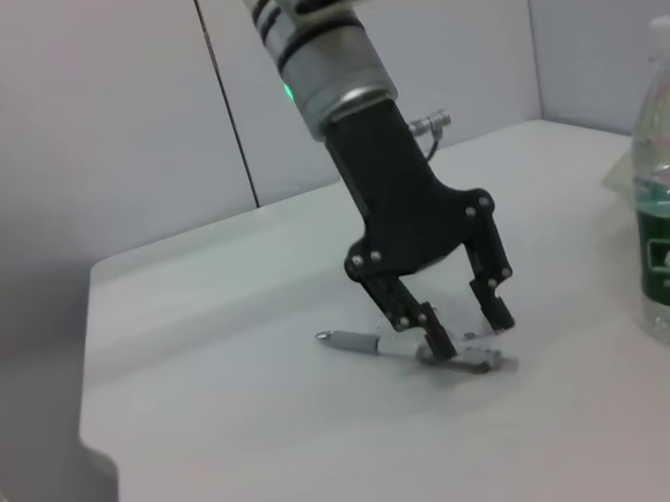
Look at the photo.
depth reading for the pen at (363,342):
48.4 cm.
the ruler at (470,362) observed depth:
42.8 cm.
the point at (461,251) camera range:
60.3 cm.
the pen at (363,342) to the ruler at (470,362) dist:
8.4 cm.
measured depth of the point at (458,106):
92.1 cm.
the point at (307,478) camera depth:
37.4 cm.
